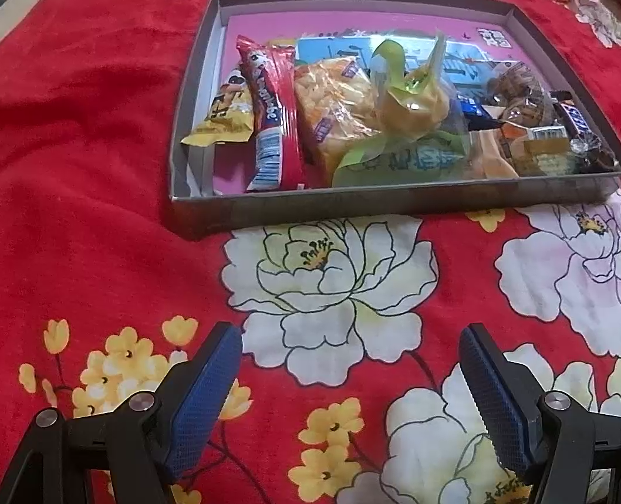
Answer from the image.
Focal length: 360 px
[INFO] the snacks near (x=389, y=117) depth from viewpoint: 15.6 cm
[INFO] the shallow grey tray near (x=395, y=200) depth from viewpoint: 17.6 cm
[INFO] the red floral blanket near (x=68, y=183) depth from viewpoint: 19.1 cm
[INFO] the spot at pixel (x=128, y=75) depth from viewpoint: 22.3 cm
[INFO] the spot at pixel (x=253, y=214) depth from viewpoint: 17.3 cm
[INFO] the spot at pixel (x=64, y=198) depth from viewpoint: 17.3 cm
